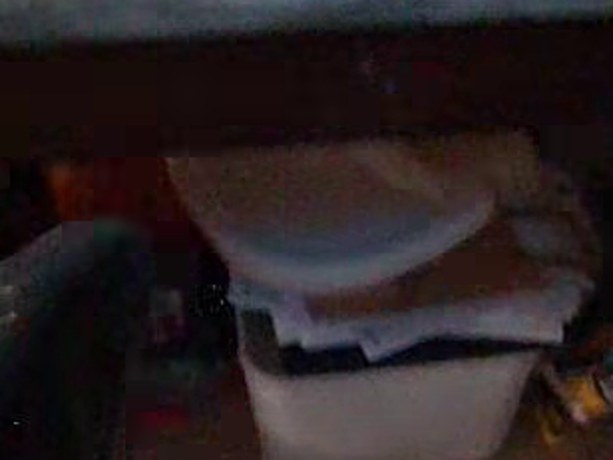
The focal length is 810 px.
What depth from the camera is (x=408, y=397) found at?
808 millimetres

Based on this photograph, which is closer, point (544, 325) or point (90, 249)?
point (90, 249)

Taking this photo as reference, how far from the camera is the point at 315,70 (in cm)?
32.5

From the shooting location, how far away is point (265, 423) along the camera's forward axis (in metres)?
0.836

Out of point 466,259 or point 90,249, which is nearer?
point 90,249

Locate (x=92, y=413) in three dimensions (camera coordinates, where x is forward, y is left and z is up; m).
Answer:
(0.084, 0.022, -0.019)

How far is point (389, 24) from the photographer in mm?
312

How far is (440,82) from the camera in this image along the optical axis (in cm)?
33.8

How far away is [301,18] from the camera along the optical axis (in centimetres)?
30.8

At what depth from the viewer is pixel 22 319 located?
0.245 ft

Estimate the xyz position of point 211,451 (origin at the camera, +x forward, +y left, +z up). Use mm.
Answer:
(942, 107, -253)

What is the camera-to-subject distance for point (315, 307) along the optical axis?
30.30 inches

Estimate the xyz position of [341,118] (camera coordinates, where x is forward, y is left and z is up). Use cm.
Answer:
(34.5, -1.5, 4.7)

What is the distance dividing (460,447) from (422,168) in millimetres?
313

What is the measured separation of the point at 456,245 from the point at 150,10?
56.6 centimetres

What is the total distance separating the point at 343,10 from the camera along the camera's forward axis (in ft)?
1.014

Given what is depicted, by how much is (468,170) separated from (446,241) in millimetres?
101

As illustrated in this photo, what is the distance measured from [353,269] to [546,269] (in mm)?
199

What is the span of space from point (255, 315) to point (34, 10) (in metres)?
0.527

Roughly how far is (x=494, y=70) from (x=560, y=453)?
27.91 inches
